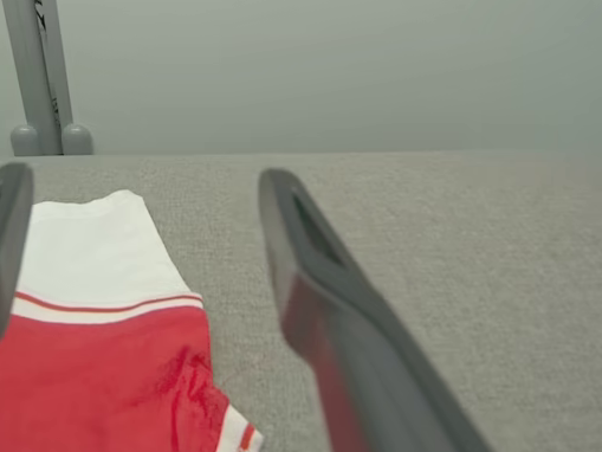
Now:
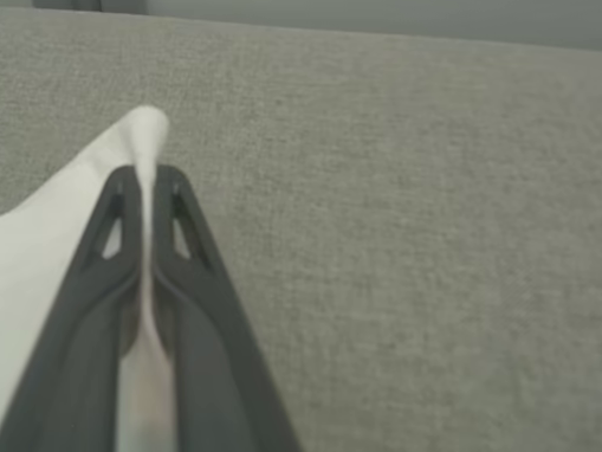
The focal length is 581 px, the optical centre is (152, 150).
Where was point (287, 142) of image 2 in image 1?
[207, 168]
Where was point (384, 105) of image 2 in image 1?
[247, 156]
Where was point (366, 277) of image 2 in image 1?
[237, 195]
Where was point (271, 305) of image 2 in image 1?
[202, 203]
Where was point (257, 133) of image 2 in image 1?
[194, 166]
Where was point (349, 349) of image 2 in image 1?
[230, 210]
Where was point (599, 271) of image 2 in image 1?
[323, 188]
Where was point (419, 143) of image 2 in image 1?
[260, 164]
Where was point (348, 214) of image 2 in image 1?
[230, 182]
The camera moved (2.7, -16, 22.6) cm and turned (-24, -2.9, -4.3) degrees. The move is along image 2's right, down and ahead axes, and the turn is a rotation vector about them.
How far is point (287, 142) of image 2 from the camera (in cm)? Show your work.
Same point in image 1: (207, 168)
Lens distortion: small
Corrected for the turn = (207, 168) rotated by (24, 2.9, 4.3) degrees = (251, -82)
Disparity in y = -82 − 142 = -224 px
Pixels from centre = -82 − 150 = -232 px
Depth = (focal length × move down − pixels from centre × move ahead) / disparity = (581 × (-16) − (-232) × 22.6) / (-224) = (-9296 − (-5243.2)) / (-224) = -4052.8 / (-224) = 18.1 cm
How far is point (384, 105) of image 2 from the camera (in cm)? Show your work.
Same point in image 1: (247, 156)
Lens distortion: small
Corrected for the turn = (247, 156) rotated by (24, 2.9, 4.3) degrees = (297, -93)
Disparity in y = -93 − 105 = -198 px
Pixels from centre = -93 − 150 = -243 px
Depth = (focal length × move down − pixels from centre × move ahead) / disparity = (581 × (-16) − (-243) × 22.6) / (-198) = (-9296 − (-5491.8)) / (-198) = -3804.2 / (-198) = 19.2 cm
